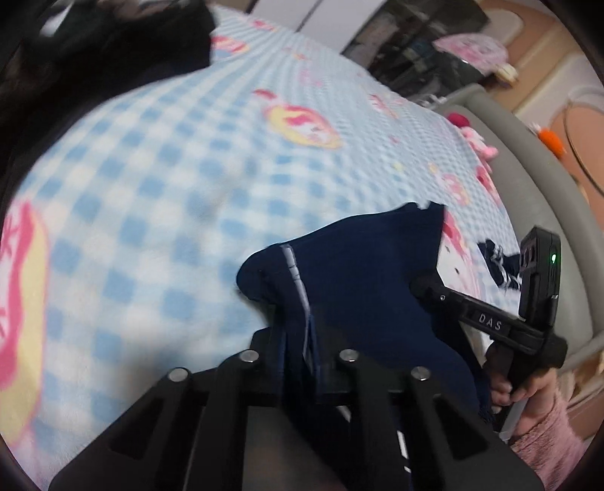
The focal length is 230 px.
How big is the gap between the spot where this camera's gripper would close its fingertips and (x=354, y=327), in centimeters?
4.0

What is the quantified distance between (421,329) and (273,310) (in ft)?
0.421

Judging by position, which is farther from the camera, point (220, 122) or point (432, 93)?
point (432, 93)

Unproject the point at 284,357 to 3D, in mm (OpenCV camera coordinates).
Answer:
(-4, 40, 81)

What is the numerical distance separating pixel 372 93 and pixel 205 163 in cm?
81.0

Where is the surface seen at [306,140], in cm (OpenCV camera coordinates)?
(1.0, -11.2, 21.8)

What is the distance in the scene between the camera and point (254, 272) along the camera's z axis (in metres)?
0.112

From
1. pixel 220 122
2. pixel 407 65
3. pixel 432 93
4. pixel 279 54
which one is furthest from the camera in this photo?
pixel 432 93

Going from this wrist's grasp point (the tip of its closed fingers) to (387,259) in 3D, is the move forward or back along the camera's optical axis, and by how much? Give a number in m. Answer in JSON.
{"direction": "forward", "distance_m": 0.054}

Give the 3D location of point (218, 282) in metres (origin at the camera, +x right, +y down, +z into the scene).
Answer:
(-0.039, 0.016, 0.111)

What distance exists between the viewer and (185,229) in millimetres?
110

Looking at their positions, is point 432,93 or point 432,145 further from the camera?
point 432,93

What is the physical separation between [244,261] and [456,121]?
4.055 ft

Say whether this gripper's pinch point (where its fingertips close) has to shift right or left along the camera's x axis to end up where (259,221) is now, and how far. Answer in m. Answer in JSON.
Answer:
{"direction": "left", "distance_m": 0.023}

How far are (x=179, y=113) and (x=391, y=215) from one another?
0.211 m

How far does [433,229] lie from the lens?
22.0cm

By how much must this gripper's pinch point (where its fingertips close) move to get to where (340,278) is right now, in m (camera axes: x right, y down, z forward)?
(0.029, -0.017, 0.022)

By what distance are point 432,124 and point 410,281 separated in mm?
923

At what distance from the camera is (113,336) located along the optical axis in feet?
0.225

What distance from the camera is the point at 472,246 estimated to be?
15.23 inches

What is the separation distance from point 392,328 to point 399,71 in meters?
2.169

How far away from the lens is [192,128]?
5.52 inches

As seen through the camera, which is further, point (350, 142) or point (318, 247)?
point (350, 142)

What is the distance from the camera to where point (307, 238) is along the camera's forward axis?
15.4cm

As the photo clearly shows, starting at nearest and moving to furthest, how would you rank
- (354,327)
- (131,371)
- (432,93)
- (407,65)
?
(131,371) < (354,327) < (407,65) < (432,93)

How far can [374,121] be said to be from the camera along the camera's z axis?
455 millimetres

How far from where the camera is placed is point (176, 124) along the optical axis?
0.436 ft
